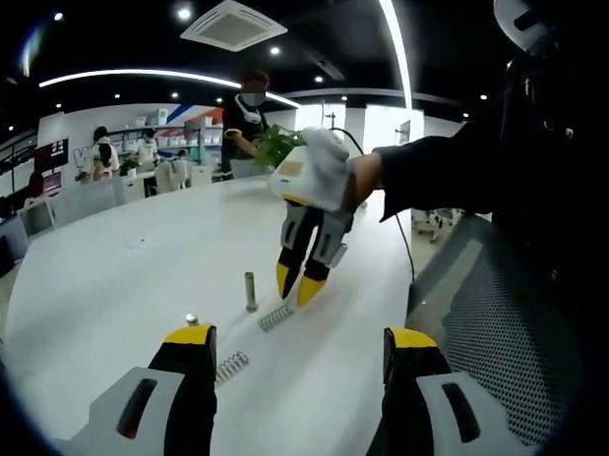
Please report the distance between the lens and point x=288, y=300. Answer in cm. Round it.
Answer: About 29 centimeters.
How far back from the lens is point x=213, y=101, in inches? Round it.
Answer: About 160 inches.
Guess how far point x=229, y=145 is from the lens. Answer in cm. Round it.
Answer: About 144 centimeters.
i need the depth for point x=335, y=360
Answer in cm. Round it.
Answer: About 19 centimeters.
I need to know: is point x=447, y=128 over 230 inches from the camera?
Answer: No.
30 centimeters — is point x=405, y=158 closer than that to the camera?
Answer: Yes.
